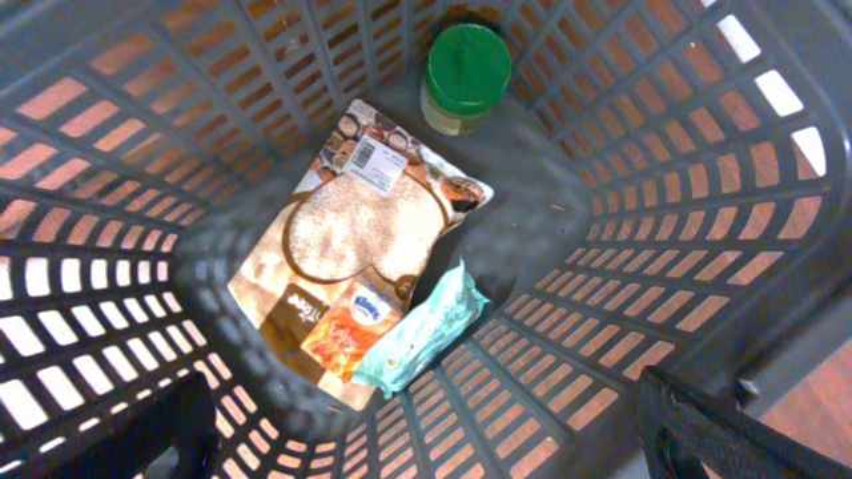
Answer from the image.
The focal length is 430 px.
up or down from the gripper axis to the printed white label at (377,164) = down
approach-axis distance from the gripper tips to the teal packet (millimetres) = 209
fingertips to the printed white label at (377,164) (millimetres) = 318
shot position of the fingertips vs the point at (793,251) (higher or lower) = lower
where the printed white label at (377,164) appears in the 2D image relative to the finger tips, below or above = above
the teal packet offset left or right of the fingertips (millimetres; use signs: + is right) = 7
